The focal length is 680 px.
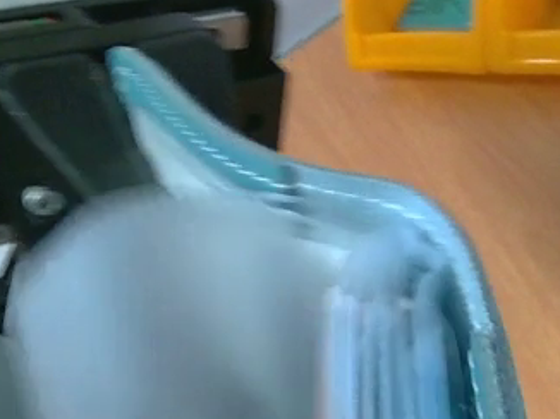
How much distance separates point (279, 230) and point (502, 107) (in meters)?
0.439

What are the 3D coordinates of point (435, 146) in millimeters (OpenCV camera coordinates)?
(114, -46, 498)

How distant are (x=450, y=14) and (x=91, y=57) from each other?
0.465m

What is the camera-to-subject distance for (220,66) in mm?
143

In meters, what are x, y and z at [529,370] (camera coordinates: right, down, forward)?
(0.139, 0.090, 0.376)

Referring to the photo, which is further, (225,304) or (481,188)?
(481,188)

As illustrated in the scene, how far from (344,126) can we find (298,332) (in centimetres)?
48.7

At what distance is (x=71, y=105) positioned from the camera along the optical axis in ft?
0.412

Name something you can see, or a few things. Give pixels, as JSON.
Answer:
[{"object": "card holder", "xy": [483, 378]}]

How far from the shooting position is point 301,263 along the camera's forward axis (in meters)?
0.082

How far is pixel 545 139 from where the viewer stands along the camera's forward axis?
454mm

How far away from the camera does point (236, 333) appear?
80mm

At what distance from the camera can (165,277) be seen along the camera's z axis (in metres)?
0.082

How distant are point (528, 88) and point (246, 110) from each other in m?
0.368

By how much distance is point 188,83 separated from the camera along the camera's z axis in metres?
0.138

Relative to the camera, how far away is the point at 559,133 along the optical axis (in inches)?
17.77

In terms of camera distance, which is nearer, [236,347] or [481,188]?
[236,347]

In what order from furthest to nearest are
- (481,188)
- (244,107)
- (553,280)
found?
(481,188) → (553,280) → (244,107)
